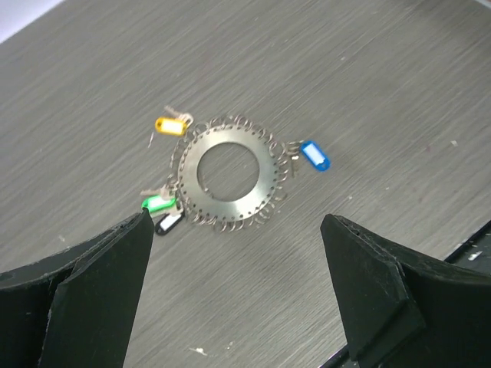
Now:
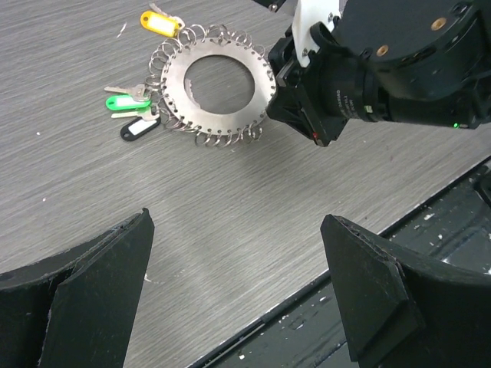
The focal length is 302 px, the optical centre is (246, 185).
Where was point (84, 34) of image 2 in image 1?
[124, 151]
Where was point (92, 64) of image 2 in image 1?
[134, 175]
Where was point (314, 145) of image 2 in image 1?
[333, 205]
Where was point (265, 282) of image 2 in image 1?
[305, 346]
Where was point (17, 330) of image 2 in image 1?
on the gripper
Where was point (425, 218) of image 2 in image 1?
[470, 258]
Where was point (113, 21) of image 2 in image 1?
[144, 134]
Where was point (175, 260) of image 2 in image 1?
[223, 334]
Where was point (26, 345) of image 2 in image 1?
on the gripper
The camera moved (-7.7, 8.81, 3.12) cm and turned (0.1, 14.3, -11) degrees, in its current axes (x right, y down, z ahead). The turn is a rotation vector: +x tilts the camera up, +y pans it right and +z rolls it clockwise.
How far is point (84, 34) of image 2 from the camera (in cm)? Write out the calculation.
In image 1: (124, 151)
Lens distortion: small
With the camera's turn undone = (124, 151) rotated by (-0.1, -14.3, 11) degrees = (35, 113)
Disparity in y = 113 − 34 = 79 px
Pixels from centre = 113 − 185 = -72 px
Depth = (focal length × move down − pixels from centre × move ahead) / disparity = (302 × 8.81 − (-72) × 3.12) / 79 = (2660.62 − (-224.64)) / 79 = 2885.26 / 79 = 36.5 cm
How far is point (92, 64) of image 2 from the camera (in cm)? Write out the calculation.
In image 1: (134, 175)
Lens distortion: small
With the camera's turn undone = (134, 175) rotated by (-0.1, -14.3, 11) degrees = (43, 142)
Disparity in y = 142 − 64 = 78 px
Pixels from centre = 142 − 185 = -43 px
Depth = (focal length × move down − pixels from centre × move ahead) / disparity = (302 × 8.81 − (-43) × 3.12) / 78 = (2660.62 − (-134.16)) / 78 = 2794.78 / 78 = 35.8 cm
